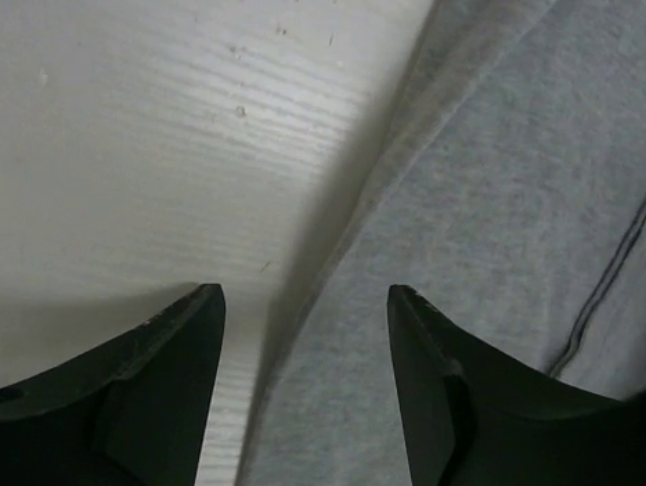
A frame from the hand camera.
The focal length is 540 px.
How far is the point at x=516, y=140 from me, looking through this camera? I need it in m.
0.199 m
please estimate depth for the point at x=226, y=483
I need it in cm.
16.4 cm
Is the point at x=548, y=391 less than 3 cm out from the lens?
No
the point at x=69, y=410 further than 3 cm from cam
Yes
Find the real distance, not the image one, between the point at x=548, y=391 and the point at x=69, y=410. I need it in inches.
2.5 in
